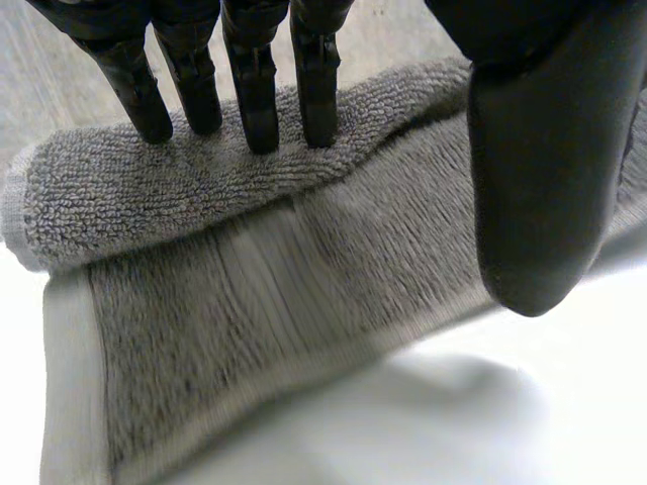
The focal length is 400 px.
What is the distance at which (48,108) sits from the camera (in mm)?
512

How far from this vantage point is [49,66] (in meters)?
0.506

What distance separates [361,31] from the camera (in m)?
0.809

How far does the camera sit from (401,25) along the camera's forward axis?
2.860 ft

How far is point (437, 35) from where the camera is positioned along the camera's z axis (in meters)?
0.943

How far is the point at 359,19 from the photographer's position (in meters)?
0.802

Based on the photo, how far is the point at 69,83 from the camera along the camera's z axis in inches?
20.56

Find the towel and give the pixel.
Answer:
(253, 304)
